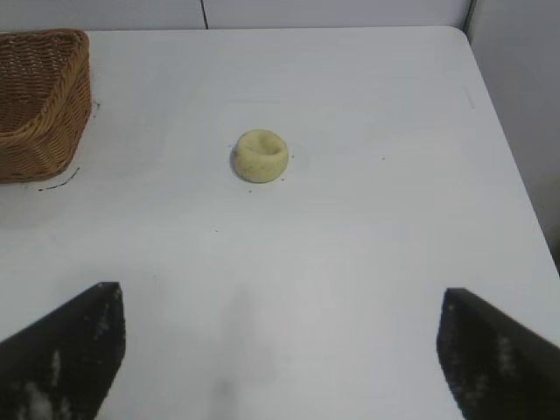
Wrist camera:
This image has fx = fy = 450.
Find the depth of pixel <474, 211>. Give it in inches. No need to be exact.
18in
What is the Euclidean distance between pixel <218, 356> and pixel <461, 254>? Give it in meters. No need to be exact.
0.24m
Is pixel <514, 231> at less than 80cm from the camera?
yes
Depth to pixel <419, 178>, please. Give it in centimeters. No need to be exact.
48cm
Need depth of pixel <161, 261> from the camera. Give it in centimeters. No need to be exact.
42cm
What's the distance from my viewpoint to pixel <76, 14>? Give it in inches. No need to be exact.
27in
